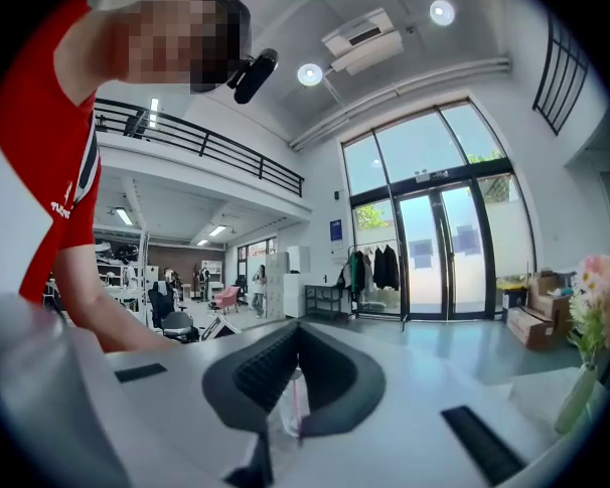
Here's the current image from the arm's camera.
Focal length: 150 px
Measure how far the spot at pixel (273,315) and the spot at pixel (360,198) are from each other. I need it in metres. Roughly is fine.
I'd say 3.7 m.

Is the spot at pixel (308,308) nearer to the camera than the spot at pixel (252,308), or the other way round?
Closer: the spot at pixel (308,308)

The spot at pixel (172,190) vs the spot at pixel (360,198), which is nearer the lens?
Looks like the spot at pixel (172,190).

